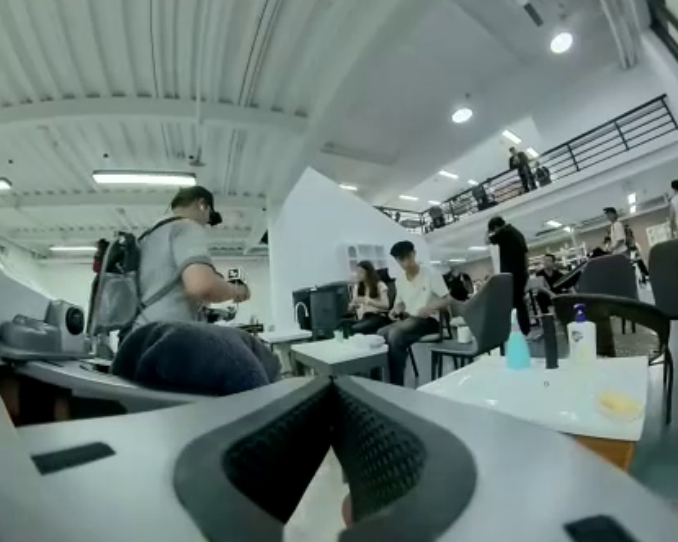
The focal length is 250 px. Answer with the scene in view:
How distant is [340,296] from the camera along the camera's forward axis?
3023mm

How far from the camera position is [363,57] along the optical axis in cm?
133.7

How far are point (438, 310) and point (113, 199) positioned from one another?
165.26 inches

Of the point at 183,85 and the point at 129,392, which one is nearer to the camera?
the point at 129,392

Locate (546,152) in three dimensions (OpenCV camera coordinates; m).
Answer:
(4.539, -2.536, 4.108)

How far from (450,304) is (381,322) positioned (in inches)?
28.56

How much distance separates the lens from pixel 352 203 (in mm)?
4717

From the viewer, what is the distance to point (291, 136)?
2329mm

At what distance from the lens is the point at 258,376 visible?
12.2 cm

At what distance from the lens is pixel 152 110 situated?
1458 mm

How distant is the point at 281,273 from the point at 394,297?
1682 millimetres

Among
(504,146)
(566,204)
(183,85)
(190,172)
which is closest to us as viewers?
(183,85)

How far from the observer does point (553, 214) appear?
426.3 centimetres

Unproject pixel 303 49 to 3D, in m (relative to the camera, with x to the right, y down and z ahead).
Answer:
(-0.261, -1.605, 1.406)

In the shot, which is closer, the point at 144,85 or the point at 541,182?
the point at 144,85

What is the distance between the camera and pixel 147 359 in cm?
9.6

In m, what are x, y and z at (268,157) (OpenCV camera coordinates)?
(-0.851, -1.370, 2.753)

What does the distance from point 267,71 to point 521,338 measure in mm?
2301

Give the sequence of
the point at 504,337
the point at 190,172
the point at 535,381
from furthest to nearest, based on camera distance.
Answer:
1. the point at 190,172
2. the point at 504,337
3. the point at 535,381

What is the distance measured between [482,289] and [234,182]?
10.752ft

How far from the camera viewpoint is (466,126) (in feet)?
16.281

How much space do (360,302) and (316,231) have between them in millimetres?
1802

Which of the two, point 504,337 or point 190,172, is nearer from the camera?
point 504,337
